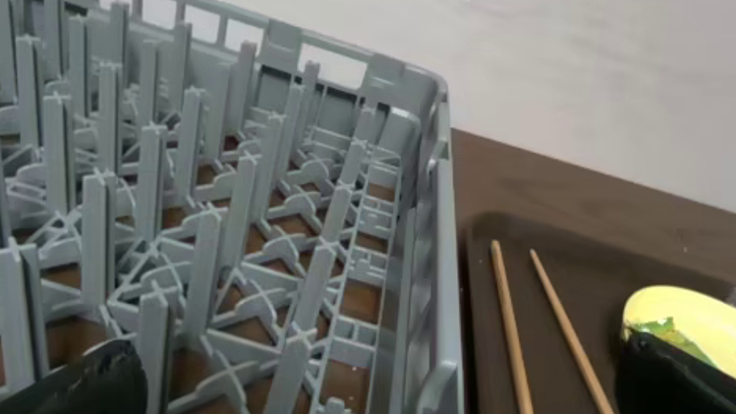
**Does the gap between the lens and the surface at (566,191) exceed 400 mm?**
Yes

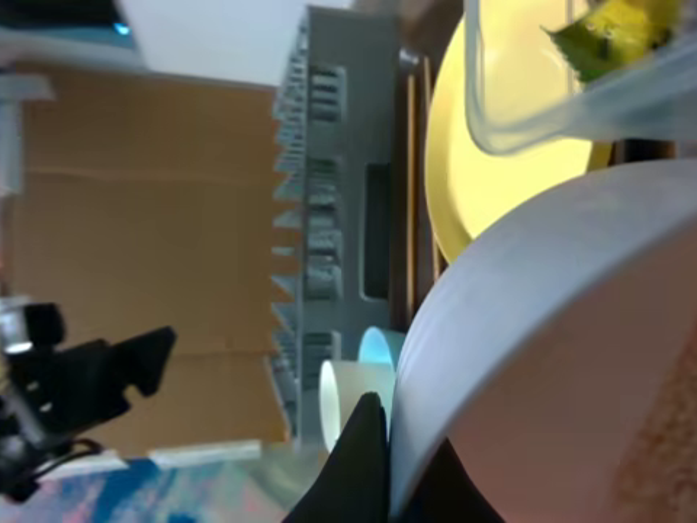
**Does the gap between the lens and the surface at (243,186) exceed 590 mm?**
Yes

